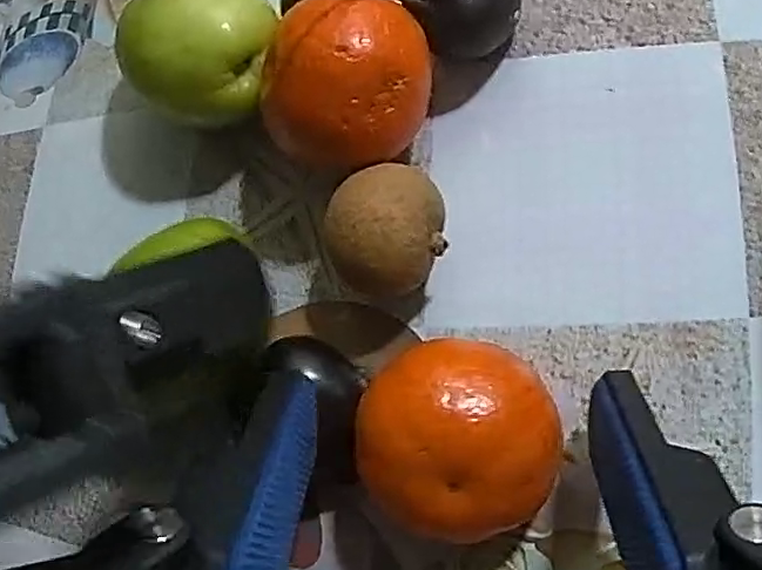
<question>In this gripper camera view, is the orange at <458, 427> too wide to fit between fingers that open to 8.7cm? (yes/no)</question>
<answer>No</answer>
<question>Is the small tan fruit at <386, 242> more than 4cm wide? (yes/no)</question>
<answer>No</answer>
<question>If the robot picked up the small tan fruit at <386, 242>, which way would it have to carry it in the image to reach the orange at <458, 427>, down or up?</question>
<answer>Down</answer>
